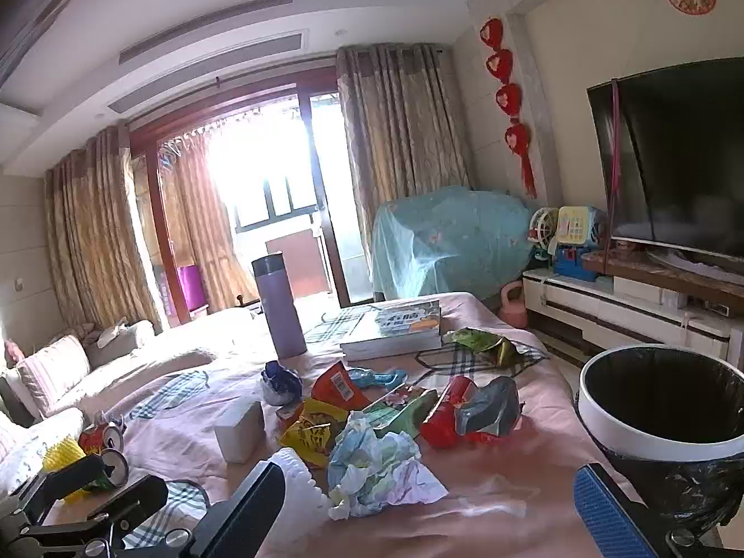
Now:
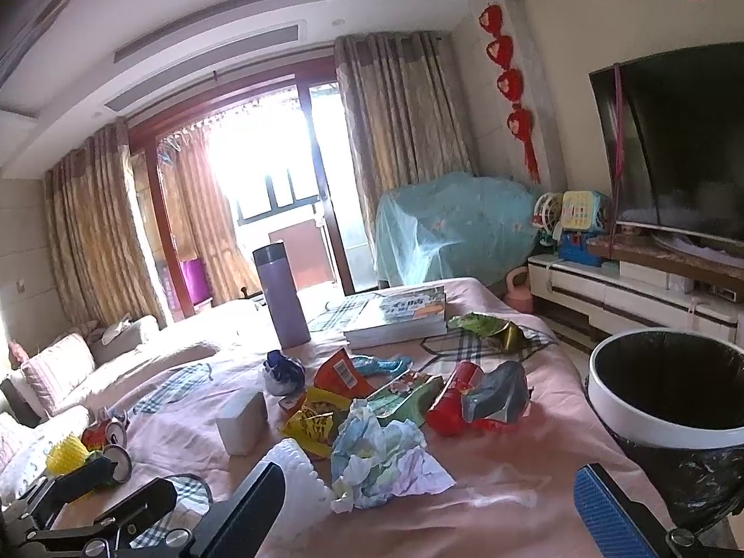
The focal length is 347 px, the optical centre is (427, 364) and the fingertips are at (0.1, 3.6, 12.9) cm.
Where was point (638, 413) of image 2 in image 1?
[626, 428]
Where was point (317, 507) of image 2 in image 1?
[315, 513]
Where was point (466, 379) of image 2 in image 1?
[459, 393]
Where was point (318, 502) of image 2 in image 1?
[316, 509]
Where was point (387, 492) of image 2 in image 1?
[382, 501]
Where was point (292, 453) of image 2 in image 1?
[291, 462]
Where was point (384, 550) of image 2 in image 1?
[380, 556]
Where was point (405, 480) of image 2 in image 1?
[400, 489]
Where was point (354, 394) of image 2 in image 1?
[351, 406]
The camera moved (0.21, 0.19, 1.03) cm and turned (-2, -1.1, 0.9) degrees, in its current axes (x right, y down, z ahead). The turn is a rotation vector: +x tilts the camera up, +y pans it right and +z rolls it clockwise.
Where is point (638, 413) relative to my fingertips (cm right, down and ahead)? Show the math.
Same point in image 1: (626, 428)
Lens distortion: too large to triangulate
Estimated depth: about 22.0 cm
Right of the camera: about 15.5 cm
Down from the camera: about 3.6 cm
Offset = (right, down, depth) - fingertips = (15.5, 3.6, 22.0) - (0.1, 3.6, 12.9) = (15.4, 0.0, 9.1) cm
Would the fingertips close on that exact spot? no
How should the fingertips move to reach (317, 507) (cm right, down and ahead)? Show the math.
Same point in image 1: (315, 513)
Lens distortion: too large to triangulate
Estimated depth: about 22.3 cm
Right of the camera: about -7.8 cm
Down from the camera: about 10.1 cm
Offset = (right, down, depth) - fingertips = (-7.8, 10.1, 22.3) - (0.1, 3.6, 12.9) = (-7.9, 6.5, 9.4) cm
Would the fingertips close on that exact spot? no
